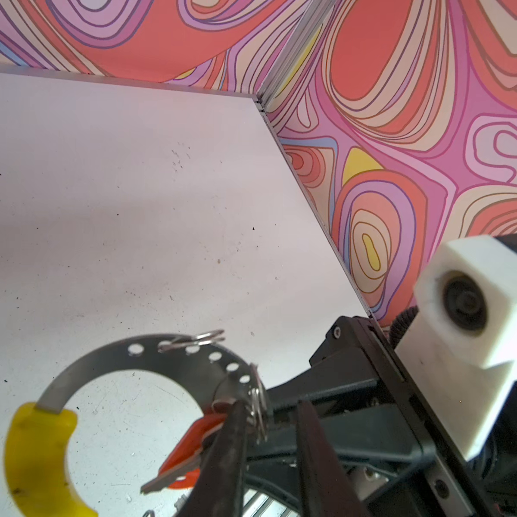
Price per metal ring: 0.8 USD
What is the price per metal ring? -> The price per metal ring is 0.8 USD.
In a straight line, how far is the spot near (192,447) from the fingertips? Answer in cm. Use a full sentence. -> Measured at the fingertips, my distance to the spot near (192,447) is 3.3 centimetres.
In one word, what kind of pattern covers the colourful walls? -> Swirls
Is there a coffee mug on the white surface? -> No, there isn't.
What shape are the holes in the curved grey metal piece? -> Round, like small circles
